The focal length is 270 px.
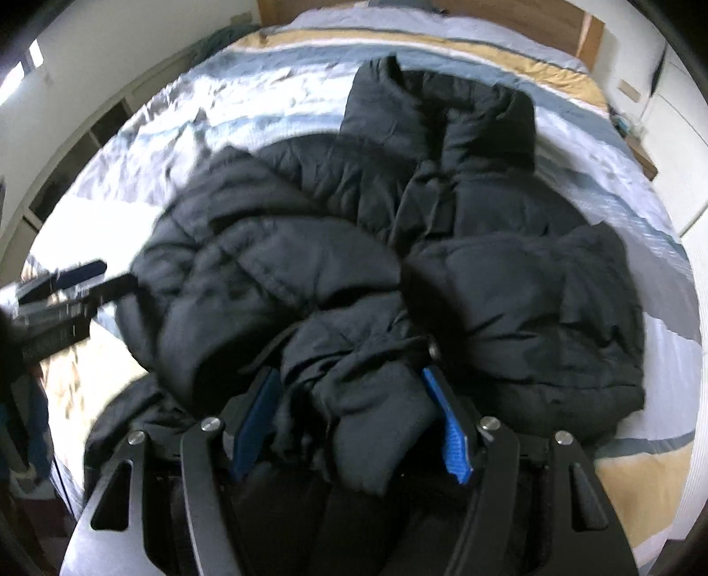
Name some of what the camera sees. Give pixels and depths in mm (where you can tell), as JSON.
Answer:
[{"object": "jacket", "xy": [398, 265], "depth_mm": 153}, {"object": "small bedside table", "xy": [637, 146]}]

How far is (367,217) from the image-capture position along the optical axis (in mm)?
256

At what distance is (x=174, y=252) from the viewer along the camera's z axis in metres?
0.170

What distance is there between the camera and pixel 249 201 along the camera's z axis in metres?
0.183

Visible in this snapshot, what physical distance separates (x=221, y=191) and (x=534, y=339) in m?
0.256

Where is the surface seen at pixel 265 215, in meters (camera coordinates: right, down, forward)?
(-0.060, -0.058, 0.179)

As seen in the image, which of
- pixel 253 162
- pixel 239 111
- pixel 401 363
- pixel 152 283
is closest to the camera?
pixel 401 363

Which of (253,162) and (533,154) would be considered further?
(533,154)

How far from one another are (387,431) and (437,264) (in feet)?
0.414

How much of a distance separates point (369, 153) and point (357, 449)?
0.911 feet

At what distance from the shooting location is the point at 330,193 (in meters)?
0.259

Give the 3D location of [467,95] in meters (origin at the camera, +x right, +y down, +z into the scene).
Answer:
(0.214, -0.371, 0.362)

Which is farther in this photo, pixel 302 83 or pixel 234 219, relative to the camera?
pixel 302 83

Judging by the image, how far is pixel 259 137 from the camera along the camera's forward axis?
0.383m

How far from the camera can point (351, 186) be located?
0.847 feet

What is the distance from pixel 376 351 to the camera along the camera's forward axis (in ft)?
0.366

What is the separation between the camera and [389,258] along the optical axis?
15.5cm

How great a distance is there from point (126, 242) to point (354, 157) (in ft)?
1.167
